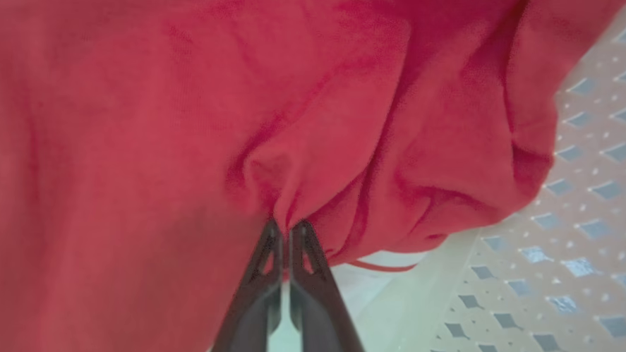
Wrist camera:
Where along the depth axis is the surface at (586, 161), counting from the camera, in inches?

Approx. 4.2 inches

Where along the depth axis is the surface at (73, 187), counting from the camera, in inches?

Approx. 4.0 inches

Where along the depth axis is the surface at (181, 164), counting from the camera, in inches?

Approx. 4.4 inches

